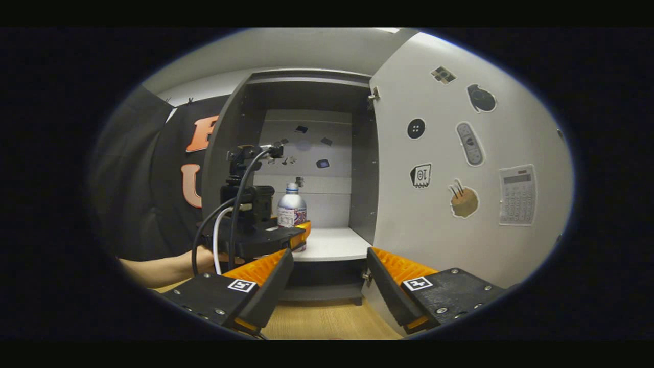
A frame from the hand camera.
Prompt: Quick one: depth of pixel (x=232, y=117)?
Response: 0.311 metres

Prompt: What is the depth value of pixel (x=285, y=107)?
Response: 0.574 metres

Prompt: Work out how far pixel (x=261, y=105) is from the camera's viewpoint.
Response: 0.508 metres

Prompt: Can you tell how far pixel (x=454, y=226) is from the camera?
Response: 0.132 metres

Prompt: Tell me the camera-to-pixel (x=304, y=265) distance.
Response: 0.598 metres

